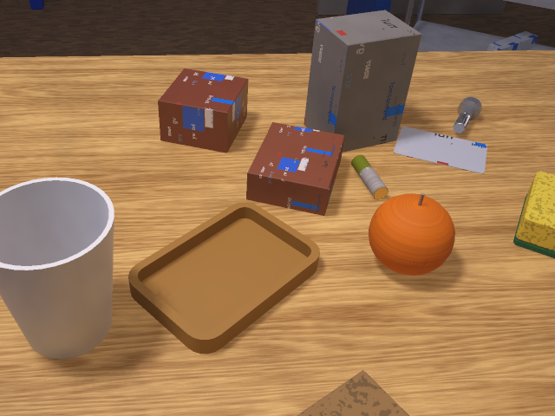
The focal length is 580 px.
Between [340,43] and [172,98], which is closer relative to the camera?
[340,43]

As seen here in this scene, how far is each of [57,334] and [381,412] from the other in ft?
0.63

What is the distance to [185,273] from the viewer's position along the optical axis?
42.5 cm

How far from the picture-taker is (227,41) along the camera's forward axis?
227.1cm

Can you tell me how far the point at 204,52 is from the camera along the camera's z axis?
2181 millimetres

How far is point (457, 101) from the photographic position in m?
0.66

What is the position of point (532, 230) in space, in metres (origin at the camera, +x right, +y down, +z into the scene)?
(0.200, 0.018, 0.464)

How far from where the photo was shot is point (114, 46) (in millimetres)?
2177

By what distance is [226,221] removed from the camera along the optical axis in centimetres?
46.4

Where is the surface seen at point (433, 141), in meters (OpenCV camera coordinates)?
(0.157, -0.067, 0.591)

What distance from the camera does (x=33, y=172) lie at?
50.9 cm

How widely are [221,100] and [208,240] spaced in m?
0.15

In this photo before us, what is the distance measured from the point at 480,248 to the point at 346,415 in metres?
0.23

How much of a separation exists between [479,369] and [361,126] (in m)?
0.26

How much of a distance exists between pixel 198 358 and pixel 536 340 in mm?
231

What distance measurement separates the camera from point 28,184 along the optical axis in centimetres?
34.8

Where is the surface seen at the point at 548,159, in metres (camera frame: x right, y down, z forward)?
(0.265, -0.047, 0.580)

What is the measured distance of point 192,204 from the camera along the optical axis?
1.609 ft

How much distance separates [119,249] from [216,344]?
4.85 inches
